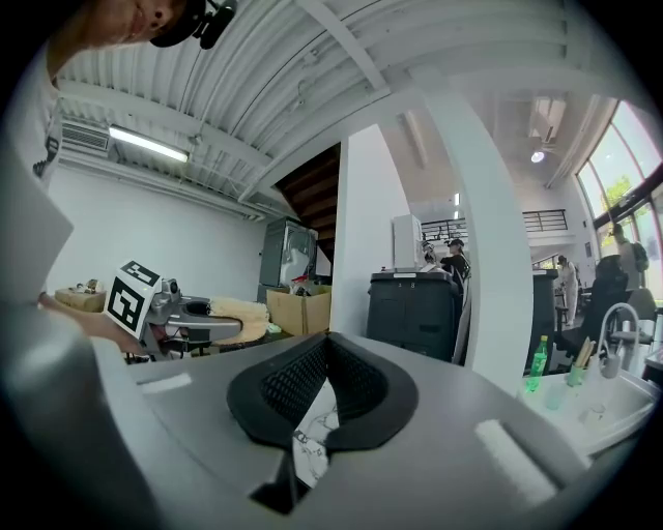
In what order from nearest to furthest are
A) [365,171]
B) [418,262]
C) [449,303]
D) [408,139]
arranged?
1. [449,303]
2. [365,171]
3. [418,262]
4. [408,139]

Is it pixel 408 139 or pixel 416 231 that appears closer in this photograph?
pixel 416 231

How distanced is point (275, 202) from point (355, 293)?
2598mm

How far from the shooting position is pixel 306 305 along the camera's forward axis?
0.946m

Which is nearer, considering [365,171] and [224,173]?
[365,171]

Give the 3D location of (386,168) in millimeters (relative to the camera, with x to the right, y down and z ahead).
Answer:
(891, -1435, 2193)

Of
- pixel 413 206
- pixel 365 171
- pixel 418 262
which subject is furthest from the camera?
pixel 413 206

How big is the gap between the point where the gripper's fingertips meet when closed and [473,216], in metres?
0.695

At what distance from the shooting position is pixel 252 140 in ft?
5.144

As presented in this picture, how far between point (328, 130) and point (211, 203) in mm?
2674

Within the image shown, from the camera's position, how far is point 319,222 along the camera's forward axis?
2657mm

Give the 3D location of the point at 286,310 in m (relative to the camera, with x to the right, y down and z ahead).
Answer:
(-0.310, 0.361, 1.058)

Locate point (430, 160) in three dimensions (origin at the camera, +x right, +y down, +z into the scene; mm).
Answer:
(2434, -2392, 3067)

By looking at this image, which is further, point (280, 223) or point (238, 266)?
point (238, 266)

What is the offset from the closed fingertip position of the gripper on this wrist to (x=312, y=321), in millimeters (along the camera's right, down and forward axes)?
(-110, 351, 866)

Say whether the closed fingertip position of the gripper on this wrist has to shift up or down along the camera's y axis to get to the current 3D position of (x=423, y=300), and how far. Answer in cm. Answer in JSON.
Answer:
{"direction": "down", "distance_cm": 18.5}

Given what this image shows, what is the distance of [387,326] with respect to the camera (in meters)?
0.892

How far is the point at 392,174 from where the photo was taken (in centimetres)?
238.7

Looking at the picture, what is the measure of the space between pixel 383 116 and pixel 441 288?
1419 mm

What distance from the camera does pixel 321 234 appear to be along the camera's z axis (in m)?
2.838

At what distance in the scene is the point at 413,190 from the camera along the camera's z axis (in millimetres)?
4155

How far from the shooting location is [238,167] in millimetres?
2078

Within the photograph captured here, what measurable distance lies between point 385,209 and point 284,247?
1334mm

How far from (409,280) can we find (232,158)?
270.7cm

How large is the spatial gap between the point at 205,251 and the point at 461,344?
3.881 meters

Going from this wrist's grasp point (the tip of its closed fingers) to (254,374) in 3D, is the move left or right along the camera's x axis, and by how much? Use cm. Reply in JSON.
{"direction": "left", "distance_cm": 2.4}

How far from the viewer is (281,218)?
1.871m
